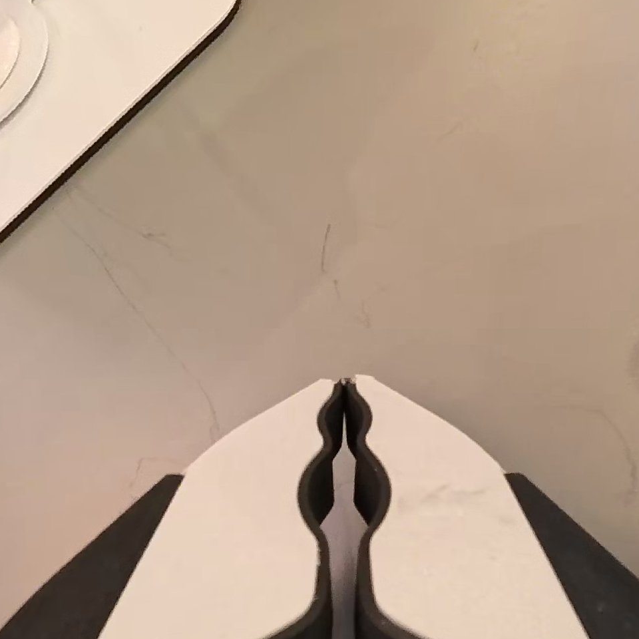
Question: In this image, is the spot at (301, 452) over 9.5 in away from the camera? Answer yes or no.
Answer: No

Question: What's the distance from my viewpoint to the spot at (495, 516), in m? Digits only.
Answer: 0.079

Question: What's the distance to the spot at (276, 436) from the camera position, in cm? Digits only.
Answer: 10.2

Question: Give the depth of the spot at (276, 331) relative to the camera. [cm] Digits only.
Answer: 17.9

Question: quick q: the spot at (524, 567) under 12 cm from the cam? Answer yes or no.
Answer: Yes

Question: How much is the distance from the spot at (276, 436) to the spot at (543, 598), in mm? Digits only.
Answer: 56

